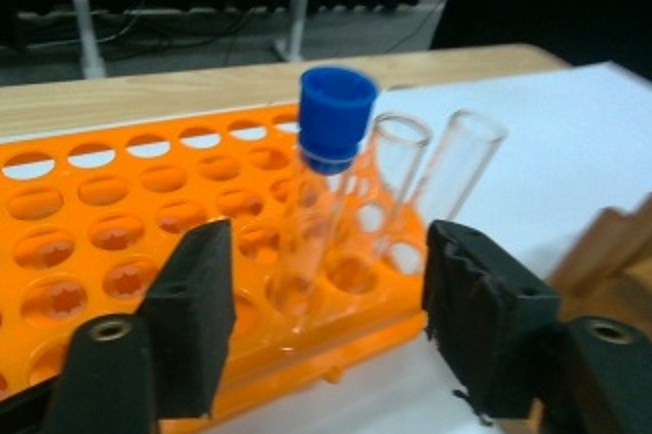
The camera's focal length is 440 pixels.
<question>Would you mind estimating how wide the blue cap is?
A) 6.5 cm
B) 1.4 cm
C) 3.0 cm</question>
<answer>B</answer>
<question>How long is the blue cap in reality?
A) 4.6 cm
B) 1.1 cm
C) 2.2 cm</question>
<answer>C</answer>
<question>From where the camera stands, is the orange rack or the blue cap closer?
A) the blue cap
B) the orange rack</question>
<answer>A</answer>
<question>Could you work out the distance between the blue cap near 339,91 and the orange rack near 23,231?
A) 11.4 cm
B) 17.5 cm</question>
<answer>A</answer>
